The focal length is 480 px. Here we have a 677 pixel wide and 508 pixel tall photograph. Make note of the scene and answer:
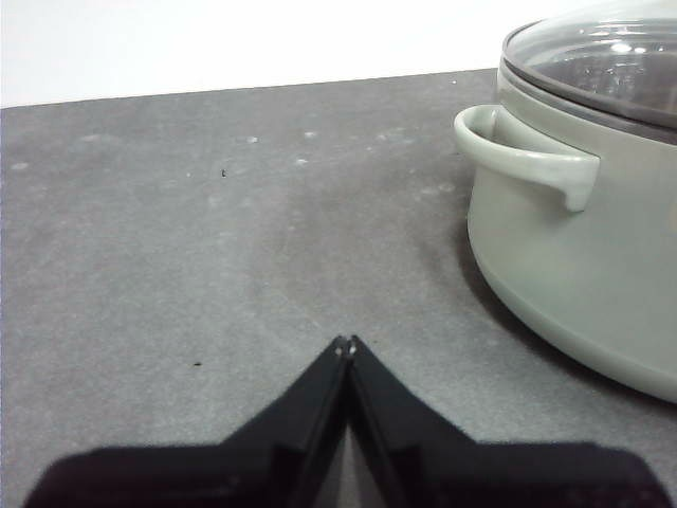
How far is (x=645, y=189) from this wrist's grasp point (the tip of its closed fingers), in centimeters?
13.4

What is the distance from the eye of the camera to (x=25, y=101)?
2.193 feet

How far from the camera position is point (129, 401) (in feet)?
0.831

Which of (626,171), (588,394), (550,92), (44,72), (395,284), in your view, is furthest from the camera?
(44,72)

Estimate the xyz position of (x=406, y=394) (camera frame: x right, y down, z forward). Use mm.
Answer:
(12, 28, 96)

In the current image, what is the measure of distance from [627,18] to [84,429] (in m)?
0.407

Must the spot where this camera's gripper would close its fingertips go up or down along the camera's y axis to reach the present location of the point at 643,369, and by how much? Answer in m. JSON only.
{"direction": "down", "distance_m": 0.024}

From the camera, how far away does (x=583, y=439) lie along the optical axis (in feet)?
0.748

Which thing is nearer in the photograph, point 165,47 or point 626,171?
point 626,171

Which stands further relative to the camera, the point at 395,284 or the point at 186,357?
the point at 395,284

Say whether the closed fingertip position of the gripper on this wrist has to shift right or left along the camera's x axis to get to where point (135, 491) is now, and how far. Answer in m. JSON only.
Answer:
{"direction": "left", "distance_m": 0.023}

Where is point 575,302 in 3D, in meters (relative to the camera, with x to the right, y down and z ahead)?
(0.107, 0.022, 0.225)

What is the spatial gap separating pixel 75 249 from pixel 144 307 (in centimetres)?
10.3

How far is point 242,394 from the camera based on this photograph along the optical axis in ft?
0.836

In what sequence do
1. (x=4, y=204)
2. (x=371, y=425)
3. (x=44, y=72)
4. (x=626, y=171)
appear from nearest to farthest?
(x=371, y=425) < (x=626, y=171) < (x=4, y=204) < (x=44, y=72)

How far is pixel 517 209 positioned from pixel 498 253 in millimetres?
35

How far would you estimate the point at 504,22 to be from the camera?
2.336ft

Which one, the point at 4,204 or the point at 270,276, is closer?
the point at 270,276

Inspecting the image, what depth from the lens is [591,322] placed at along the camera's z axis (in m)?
0.222

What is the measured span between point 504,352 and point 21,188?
45.3 cm

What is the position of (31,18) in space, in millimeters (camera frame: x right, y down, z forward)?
(-404, -303, 614)

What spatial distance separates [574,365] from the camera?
264 millimetres

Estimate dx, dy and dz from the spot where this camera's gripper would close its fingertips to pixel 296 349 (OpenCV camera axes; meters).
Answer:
(-0.029, 0.029, 0.147)

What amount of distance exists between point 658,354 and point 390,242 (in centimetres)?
19.5

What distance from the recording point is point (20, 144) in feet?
1.804

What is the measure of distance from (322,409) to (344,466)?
0.491ft

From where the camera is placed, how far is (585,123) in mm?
193
